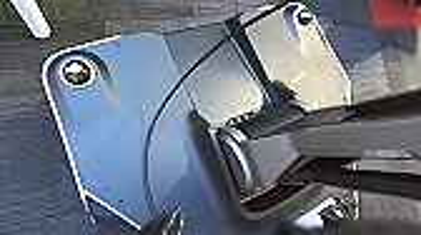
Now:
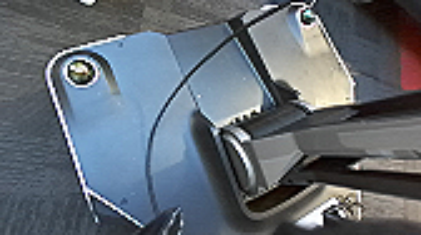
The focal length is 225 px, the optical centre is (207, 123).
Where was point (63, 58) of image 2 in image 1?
moved
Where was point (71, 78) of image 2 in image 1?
moved
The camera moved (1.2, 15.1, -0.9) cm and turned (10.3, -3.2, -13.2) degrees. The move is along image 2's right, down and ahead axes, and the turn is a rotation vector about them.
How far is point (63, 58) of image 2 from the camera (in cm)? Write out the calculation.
Same point in image 1: it moved, so can't triangulate
Depth by eye ≈ 37.8 cm
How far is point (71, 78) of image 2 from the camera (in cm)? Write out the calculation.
Same point in image 1: it moved, so can't triangulate
Depth by eye ≈ 37.6 cm
